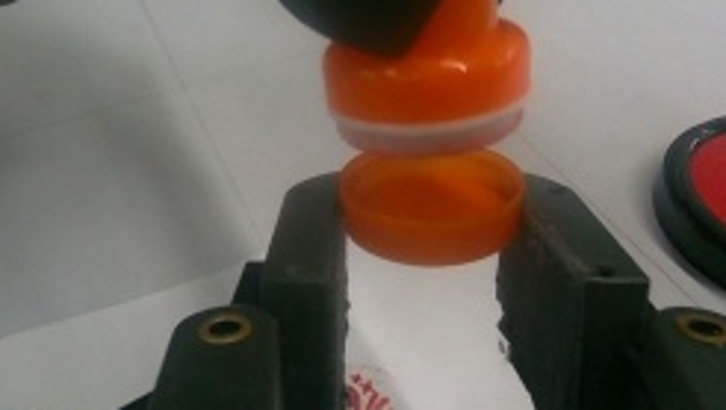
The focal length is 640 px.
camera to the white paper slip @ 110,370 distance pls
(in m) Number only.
0.151
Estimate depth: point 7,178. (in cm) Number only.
19.8
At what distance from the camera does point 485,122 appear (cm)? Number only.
6.6
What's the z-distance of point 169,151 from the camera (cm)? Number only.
20.6
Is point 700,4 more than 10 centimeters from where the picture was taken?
yes
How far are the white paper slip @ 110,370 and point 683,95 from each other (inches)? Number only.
7.9
